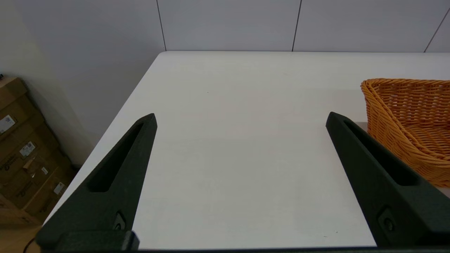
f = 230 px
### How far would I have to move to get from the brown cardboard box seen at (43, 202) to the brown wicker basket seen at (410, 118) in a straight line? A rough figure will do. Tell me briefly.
~136 cm

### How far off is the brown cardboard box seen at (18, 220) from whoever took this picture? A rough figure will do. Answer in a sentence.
It's roughly 97 cm from the lens.

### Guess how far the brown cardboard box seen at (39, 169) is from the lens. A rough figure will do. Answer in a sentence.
I'd say 98 cm.

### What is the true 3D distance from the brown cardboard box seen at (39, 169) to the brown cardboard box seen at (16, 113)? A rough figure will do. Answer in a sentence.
It comes to 27 cm.

